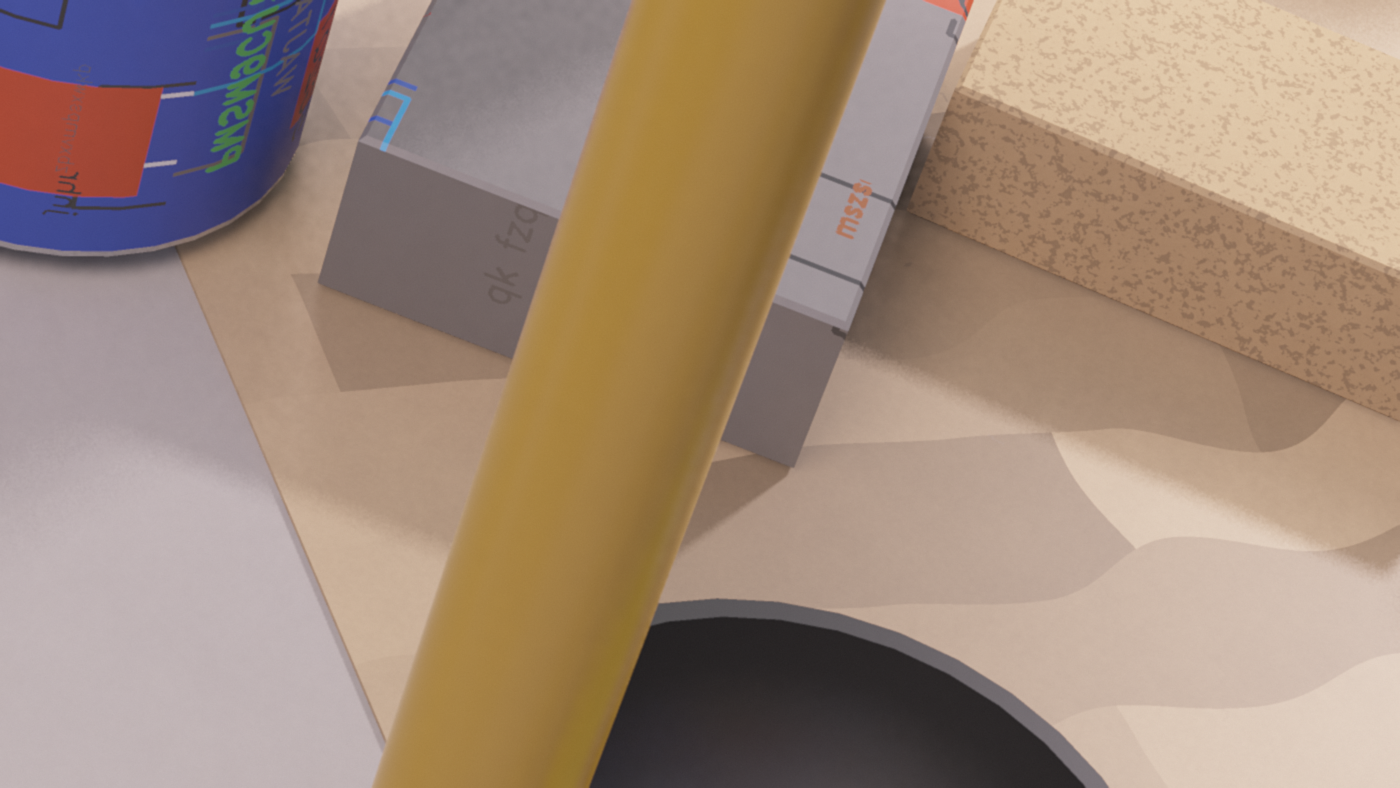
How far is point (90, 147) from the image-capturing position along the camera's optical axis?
0.646 meters

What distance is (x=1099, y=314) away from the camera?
713 millimetres

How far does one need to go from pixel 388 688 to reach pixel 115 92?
8.6 cm

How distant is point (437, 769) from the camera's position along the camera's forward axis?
0.430 metres

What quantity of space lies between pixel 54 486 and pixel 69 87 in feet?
0.171

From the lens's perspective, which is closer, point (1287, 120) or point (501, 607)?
point (501, 607)

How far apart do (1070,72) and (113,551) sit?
165 mm

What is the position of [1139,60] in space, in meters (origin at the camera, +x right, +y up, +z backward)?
(0.064, 0.049, -0.715)

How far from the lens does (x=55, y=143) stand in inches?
25.41

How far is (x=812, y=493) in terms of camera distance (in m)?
0.671

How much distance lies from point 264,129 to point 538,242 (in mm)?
41

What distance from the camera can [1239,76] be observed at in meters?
0.718

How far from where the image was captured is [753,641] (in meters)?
0.609

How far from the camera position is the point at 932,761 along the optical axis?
2.013 feet

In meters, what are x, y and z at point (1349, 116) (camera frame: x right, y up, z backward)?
(0.095, 0.041, -0.718)

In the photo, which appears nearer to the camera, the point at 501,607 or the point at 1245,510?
the point at 501,607

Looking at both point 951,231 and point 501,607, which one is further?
point 951,231

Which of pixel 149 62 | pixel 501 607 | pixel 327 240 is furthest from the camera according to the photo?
pixel 327 240

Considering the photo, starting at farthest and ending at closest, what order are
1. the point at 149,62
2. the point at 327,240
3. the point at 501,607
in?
the point at 327,240
the point at 149,62
the point at 501,607

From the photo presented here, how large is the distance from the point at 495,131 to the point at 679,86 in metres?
0.291

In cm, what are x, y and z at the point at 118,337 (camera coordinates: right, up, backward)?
(-7.8, 0.8, -65.9)

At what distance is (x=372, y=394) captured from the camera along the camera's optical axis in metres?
0.663

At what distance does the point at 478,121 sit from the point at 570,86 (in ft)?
0.055
